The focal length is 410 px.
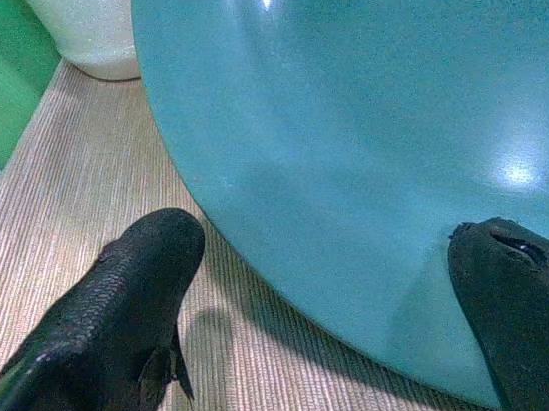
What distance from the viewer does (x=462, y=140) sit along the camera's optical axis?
0.114 meters

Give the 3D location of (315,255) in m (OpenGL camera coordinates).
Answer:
(0.011, -0.013, -0.104)

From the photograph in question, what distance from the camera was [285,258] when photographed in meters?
0.101

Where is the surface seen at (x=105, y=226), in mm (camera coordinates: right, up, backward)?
(-63, -8, -155)

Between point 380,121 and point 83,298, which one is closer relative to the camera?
point 83,298

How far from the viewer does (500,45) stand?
0.367ft

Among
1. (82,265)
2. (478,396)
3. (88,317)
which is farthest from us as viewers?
(82,265)

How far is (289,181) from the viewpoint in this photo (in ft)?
0.377

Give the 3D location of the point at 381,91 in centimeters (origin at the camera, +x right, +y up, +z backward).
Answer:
(3.3, 3.5, -12.3)

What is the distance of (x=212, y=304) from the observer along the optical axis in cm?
12.1

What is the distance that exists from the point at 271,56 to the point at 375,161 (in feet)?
0.158

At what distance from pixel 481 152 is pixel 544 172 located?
1.7cm

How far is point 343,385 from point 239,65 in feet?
0.318

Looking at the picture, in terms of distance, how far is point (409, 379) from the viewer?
0.097m

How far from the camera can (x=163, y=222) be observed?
0.295 ft

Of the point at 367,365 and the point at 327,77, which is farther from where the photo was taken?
the point at 327,77

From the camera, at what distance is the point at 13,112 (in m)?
0.208

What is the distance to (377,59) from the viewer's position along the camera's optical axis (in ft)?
0.408

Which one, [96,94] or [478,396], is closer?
[478,396]

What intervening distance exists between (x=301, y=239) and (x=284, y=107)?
0.044 m

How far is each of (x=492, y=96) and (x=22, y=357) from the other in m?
0.123

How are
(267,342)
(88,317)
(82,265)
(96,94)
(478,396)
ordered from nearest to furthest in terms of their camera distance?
(88,317), (478,396), (267,342), (82,265), (96,94)

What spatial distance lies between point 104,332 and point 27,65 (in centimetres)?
21.6
